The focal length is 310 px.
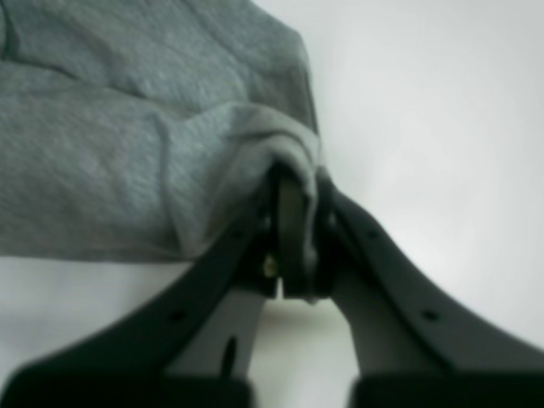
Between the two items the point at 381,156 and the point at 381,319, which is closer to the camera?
the point at 381,319

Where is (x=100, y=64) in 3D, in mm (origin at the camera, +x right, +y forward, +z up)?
(-67, 130, 55)

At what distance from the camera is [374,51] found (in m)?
0.168

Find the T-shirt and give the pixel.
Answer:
(84, 141)

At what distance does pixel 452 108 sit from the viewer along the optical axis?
0.559 ft

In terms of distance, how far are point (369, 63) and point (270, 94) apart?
0.072 meters

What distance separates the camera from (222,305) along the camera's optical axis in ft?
0.216

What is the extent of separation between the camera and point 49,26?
130mm

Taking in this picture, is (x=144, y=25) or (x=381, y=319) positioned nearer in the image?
(x=381, y=319)

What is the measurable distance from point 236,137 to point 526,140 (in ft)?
0.570

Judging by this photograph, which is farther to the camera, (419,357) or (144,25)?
(144,25)

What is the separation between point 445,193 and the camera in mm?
169

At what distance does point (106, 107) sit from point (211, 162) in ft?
0.147

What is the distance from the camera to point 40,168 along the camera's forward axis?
122 millimetres

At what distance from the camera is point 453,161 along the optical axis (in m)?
0.170

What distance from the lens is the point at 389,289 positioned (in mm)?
62

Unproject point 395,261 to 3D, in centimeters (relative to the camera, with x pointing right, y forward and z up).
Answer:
(2.9, 7.1, -1.4)

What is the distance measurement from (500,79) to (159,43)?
0.185 meters
